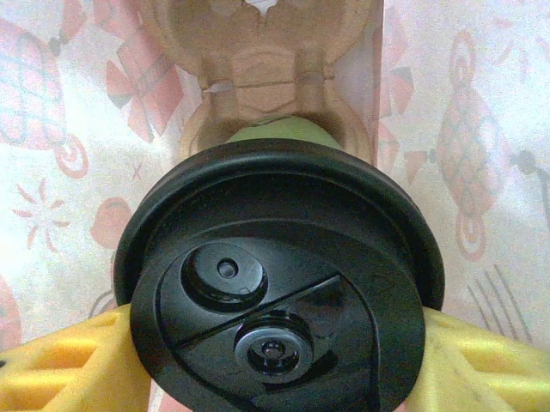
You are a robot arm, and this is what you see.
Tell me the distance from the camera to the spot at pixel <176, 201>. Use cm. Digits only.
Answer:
7.6
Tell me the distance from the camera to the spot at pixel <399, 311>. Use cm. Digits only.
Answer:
7.0
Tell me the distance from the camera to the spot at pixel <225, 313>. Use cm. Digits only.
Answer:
7.6
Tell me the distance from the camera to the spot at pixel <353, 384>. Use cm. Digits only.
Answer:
8.1
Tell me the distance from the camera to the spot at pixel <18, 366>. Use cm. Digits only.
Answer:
6.3
